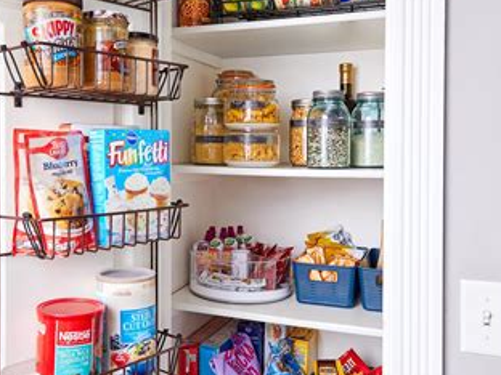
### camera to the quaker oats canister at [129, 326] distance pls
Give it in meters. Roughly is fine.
The depth is 1.23 m.

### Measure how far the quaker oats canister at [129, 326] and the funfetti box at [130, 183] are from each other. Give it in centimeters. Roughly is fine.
23 cm or so.

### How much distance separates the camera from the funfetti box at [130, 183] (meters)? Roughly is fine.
That's 1.24 m.

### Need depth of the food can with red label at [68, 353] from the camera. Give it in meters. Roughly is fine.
The food can with red label at [68, 353] sits about 1.14 m away.

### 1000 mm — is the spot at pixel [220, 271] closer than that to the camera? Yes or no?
No

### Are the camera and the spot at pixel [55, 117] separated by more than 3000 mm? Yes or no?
No

